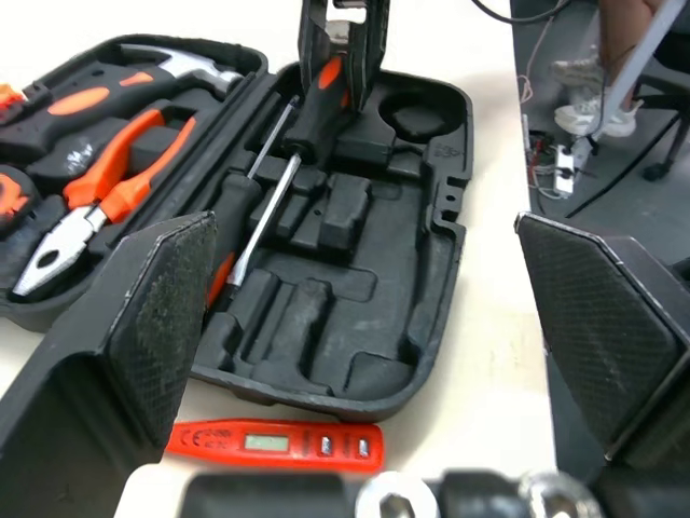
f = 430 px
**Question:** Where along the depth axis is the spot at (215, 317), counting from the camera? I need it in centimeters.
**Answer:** 18.4 centimetres

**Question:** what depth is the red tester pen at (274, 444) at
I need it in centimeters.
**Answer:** 17.1 centimetres

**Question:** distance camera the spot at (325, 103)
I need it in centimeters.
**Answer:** 24.6 centimetres

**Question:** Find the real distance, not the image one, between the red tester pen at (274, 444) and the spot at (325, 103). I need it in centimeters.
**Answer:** 18.2 centimetres

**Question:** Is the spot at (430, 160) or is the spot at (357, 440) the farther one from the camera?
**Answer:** The spot at (430, 160)

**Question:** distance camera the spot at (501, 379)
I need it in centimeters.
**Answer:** 21.2 centimetres

